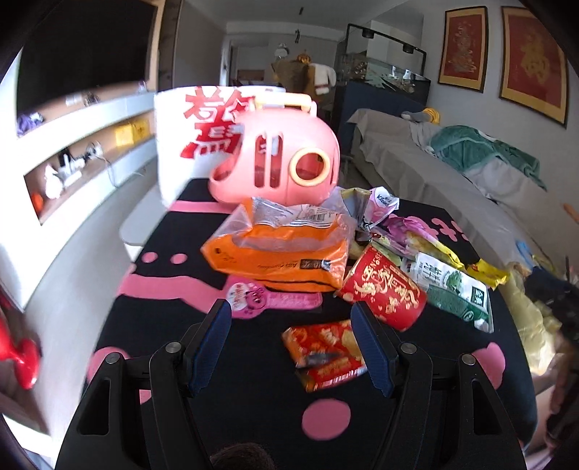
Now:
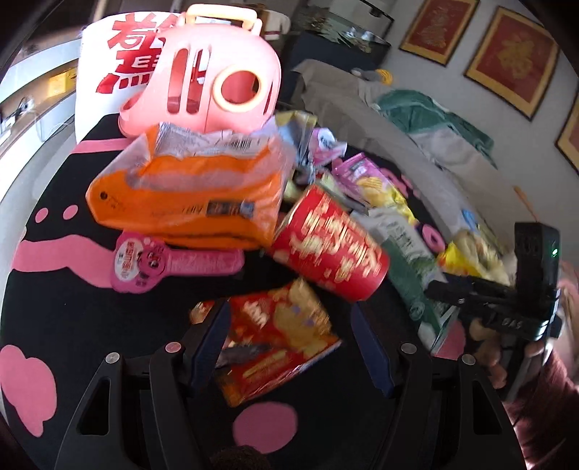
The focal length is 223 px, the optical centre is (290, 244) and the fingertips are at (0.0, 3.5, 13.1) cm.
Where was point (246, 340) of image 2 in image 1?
[320, 351]
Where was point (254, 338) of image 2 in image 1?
[326, 350]
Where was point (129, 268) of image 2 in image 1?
[239, 302]
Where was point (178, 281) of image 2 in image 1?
[274, 313]
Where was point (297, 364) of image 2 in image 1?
[356, 366]
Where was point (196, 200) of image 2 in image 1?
[291, 258]
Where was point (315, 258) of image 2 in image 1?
[371, 297]
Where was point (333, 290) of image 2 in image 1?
[385, 319]
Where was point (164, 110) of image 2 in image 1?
[252, 184]
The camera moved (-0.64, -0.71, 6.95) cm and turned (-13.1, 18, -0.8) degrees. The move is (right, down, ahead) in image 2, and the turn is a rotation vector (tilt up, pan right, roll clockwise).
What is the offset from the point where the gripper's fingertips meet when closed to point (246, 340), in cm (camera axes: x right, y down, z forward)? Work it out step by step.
In image 1: (320, 351)
Lens distortion: too large to triangulate
Estimated depth: about 12.1 cm
Right of the camera: about -2.6 cm
Down from the camera: about 5.7 cm
Offset = (right, down, depth) - fingertips = (-2.6, 5.7, 12.1) - (0.0, 3.5, 13.1) = (-2.6, 2.2, -1.0) cm
Is that point where the fingertips would close? no
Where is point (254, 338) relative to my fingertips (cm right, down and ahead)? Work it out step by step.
In image 1: (326, 350)
Lens distortion: too large to triangulate
Estimated depth: about 12.5 cm
Right of the camera: about -2.2 cm
Down from the camera: about 5.7 cm
Offset = (right, down, depth) - fingertips = (-2.2, 5.7, 12.5) - (0.0, 3.5, 13.1) = (-2.2, 2.2, -0.6) cm
Is that point where the fingertips would close? no
